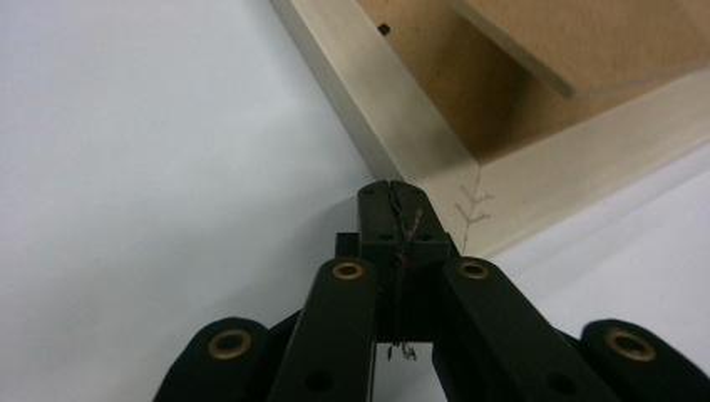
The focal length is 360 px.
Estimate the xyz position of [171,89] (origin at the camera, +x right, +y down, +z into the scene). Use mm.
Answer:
(-84, -51, 165)

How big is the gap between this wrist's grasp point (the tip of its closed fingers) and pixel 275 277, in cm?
5.2

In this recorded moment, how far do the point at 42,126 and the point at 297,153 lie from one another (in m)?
0.108

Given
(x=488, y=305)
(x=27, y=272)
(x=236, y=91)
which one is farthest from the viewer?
(x=236, y=91)

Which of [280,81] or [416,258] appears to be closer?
[416,258]

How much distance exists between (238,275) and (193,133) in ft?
0.219

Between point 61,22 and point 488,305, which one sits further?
point 61,22

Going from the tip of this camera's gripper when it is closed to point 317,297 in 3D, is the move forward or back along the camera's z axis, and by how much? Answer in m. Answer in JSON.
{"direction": "back", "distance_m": 0.048}

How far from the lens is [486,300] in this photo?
0.210 feet

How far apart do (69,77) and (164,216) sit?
8.4 centimetres

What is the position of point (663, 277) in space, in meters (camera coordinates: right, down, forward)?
(0.135, 0.033, 0.158)

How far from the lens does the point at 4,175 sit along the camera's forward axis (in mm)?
143

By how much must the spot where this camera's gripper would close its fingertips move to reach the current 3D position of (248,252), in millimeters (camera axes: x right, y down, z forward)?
(-51, 12, 28)

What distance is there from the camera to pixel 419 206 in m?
0.095

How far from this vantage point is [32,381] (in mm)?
116

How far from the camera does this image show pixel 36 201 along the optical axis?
14.0 cm

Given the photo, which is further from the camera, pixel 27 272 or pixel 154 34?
pixel 154 34

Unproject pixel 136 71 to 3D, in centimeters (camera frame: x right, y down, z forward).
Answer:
(-10.1, -6.0, 16.7)

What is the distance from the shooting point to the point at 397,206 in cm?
9.5

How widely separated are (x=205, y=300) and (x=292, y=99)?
96 millimetres

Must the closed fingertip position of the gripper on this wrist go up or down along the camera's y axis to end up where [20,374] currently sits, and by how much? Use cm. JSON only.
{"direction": "down", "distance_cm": 4.8}

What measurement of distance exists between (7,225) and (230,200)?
0.080 metres

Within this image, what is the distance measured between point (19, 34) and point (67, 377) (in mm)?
158

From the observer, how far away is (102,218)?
14.0cm

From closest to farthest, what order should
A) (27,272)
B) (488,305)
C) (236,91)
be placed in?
(488,305)
(27,272)
(236,91)

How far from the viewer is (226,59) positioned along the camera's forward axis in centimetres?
17.5

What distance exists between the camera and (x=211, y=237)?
0.466 feet
